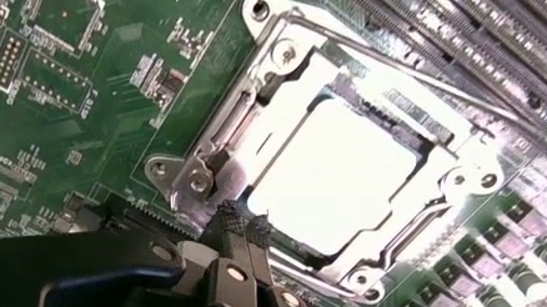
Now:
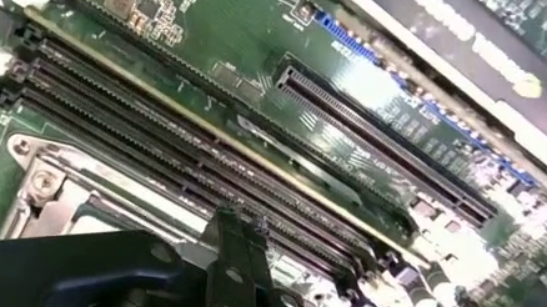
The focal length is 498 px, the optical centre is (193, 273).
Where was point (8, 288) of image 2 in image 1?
on the gripper
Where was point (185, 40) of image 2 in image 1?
out of view
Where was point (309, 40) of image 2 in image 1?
out of view
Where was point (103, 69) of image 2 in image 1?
out of view
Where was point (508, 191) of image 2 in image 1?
out of view
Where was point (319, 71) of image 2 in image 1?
out of view
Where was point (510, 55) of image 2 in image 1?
out of view
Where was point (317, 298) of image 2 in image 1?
out of view
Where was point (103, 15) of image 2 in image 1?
out of view
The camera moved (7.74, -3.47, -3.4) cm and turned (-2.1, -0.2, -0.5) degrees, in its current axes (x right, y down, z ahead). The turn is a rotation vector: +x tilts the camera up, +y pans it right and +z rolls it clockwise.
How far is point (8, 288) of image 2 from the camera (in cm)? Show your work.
In image 1: it moves with the camera, so can't triangulate
Estimated depth: about 8.1 cm
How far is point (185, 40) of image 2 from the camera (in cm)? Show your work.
In image 1: out of view, so can't triangulate
Estimated depth: about 14.6 cm
